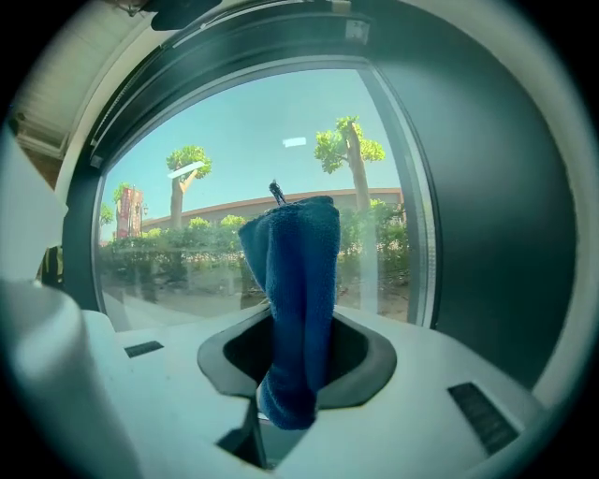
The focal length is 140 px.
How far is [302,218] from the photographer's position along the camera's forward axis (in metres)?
0.080

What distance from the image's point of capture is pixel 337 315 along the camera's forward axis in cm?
7.6

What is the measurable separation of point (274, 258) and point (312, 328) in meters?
0.046

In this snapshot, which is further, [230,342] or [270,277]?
[270,277]

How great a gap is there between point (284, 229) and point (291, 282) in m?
0.030

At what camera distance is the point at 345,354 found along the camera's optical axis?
6.3 centimetres

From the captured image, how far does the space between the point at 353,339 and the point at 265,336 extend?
0.052 meters

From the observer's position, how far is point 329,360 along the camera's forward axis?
0.233 ft

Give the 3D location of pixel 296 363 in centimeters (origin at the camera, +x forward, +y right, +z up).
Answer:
(7.1, -0.2, -8.1)

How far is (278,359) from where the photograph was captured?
0.075 metres

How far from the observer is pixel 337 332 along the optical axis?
0.072 meters

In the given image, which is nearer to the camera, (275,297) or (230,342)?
(230,342)

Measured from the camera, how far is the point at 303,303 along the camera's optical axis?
7.6 cm

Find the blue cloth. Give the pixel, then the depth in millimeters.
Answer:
(295, 281), 77 millimeters

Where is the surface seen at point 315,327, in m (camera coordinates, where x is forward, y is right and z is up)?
(0.071, 0.009, -0.052)

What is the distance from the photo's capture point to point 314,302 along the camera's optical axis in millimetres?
73

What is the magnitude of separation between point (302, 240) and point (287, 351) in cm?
7.0
